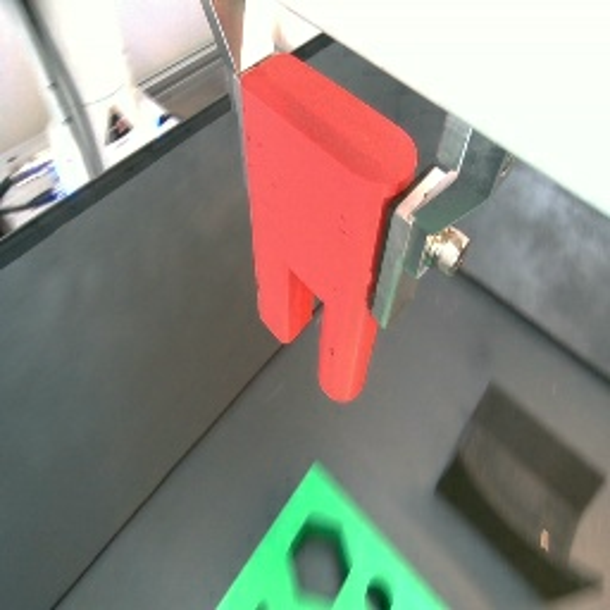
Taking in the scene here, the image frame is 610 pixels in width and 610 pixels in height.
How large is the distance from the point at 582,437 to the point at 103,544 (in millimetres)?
513

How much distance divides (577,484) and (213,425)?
37.8cm

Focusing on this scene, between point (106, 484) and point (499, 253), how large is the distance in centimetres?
50.9

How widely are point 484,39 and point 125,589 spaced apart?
0.41 metres

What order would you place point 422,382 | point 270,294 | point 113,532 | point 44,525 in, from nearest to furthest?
point 270,294 → point 44,525 → point 113,532 → point 422,382

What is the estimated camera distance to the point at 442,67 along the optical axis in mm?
72

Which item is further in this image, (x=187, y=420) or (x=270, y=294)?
(x=187, y=420)

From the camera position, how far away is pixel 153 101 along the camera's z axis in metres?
0.78

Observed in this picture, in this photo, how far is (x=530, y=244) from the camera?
1.570 feet

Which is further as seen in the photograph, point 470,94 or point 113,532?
point 113,532

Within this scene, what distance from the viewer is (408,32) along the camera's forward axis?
0.07m

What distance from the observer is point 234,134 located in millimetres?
423

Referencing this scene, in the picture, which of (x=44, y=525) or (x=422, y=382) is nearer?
(x=44, y=525)

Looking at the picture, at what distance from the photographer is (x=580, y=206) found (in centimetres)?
45.4

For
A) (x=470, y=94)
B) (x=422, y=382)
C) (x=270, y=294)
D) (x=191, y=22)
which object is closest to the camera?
(x=470, y=94)

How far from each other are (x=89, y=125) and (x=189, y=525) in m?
0.38

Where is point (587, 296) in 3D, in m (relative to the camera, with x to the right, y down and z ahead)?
(0.351, -0.010, 0.448)

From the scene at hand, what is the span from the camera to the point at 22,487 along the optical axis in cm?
32.0

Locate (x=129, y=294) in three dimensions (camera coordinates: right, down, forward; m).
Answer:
(-0.165, -0.010, 0.365)

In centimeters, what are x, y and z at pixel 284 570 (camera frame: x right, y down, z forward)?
(-1.1, 16.3, 30.6)

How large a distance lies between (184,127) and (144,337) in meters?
0.18

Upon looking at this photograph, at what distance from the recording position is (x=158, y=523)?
1.218 feet

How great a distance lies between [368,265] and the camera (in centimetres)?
12.8
